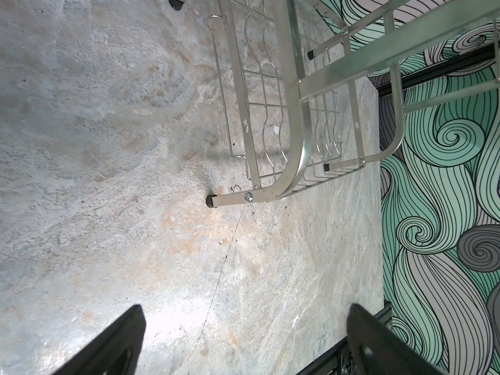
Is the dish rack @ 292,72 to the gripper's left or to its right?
Looks like right.

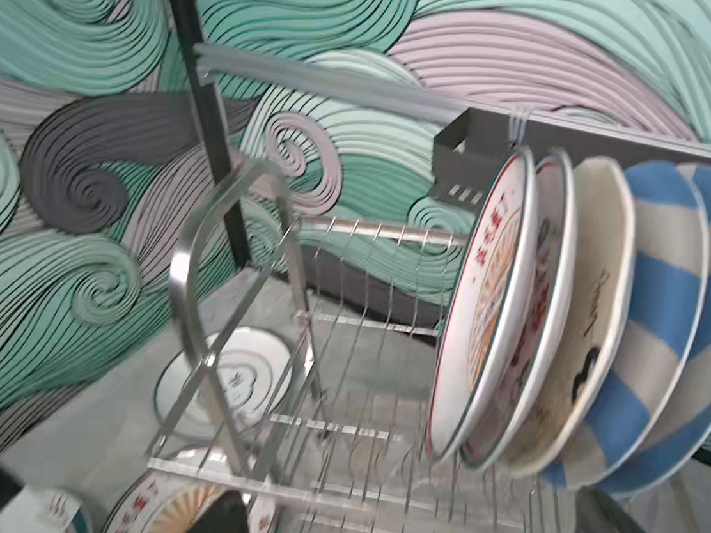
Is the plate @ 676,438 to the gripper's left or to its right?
Looks like right.

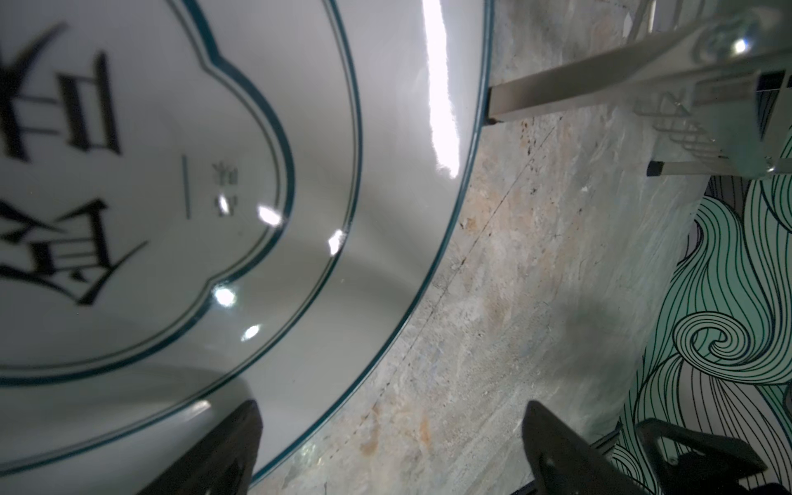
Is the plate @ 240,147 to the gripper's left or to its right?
Looks like left.

